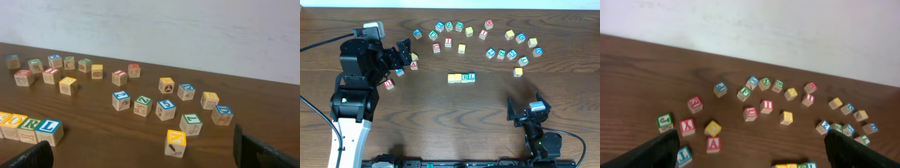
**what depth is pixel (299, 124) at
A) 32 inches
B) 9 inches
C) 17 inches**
C

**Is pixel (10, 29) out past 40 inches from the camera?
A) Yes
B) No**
B

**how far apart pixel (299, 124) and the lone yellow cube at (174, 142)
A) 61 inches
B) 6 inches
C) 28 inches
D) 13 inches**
D

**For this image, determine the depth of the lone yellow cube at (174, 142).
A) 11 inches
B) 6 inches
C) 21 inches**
A

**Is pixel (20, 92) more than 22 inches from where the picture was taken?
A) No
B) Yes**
A

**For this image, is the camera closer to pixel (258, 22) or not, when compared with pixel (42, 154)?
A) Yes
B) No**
B

